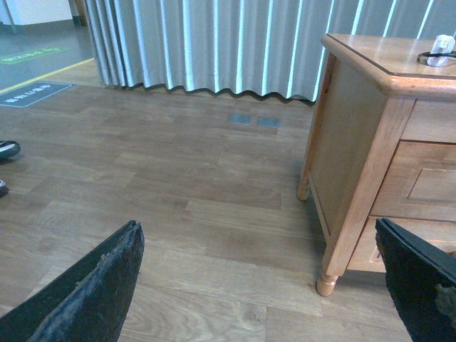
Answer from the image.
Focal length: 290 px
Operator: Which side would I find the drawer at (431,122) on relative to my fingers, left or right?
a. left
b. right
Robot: b. right
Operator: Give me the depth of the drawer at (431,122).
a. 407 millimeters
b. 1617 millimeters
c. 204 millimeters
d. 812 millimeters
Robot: a. 407 millimeters
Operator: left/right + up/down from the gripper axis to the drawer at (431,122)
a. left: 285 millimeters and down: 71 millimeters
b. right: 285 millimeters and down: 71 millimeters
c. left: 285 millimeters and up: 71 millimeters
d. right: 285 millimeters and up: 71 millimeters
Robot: b. right: 285 millimeters and down: 71 millimeters
